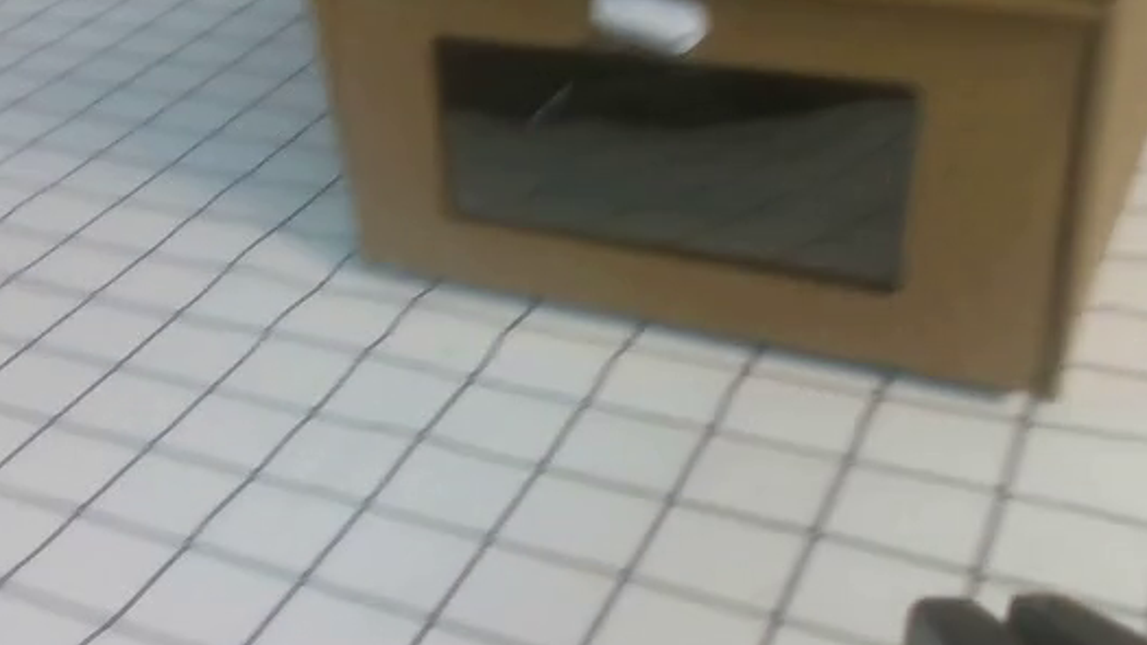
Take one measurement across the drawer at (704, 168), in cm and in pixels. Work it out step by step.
Physical size ≈ 27.8 cm
Endpoints: (342, 128), (1063, 208)
Size in pixels = sqrt((1063 - 342)^2 + (208 - 128)^2) = 725 px
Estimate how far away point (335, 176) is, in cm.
66.3
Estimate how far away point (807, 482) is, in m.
0.450
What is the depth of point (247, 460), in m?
0.489
